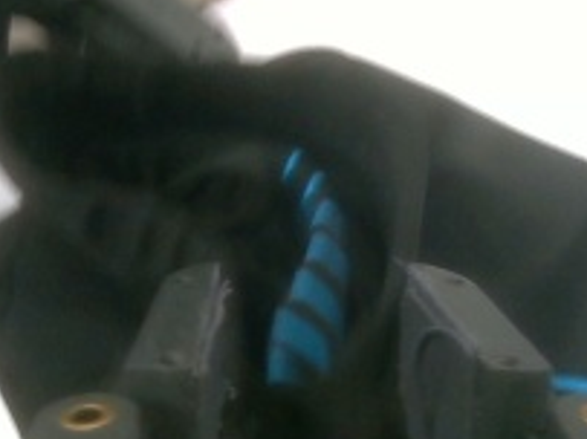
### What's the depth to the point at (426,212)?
17.0 centimeters.

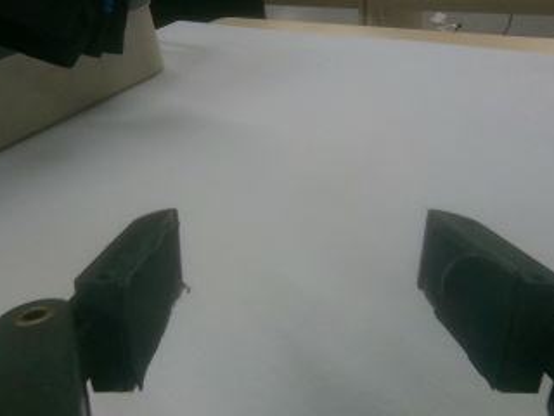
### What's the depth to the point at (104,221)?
24.9 centimeters.

